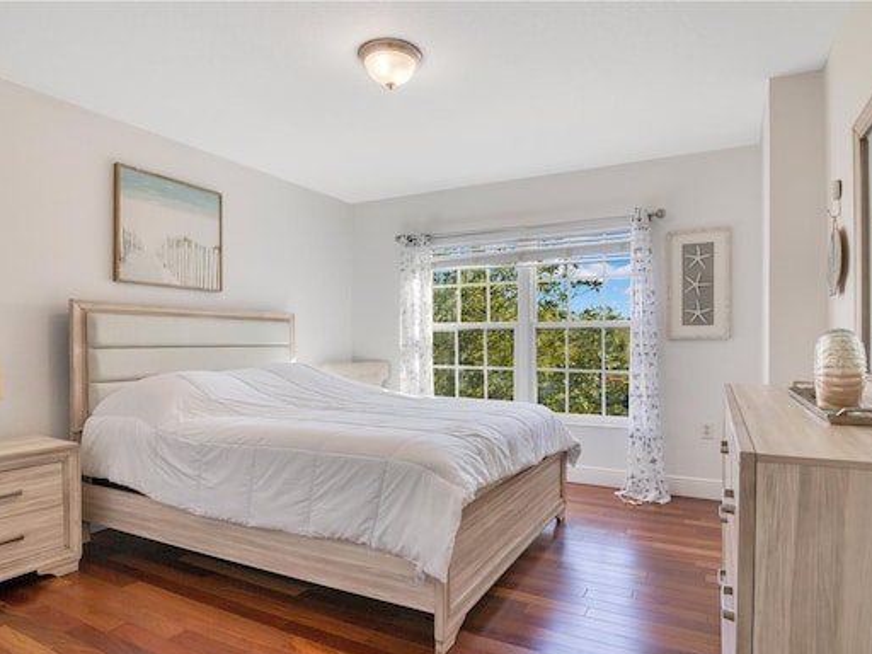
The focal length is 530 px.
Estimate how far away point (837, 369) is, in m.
1.309
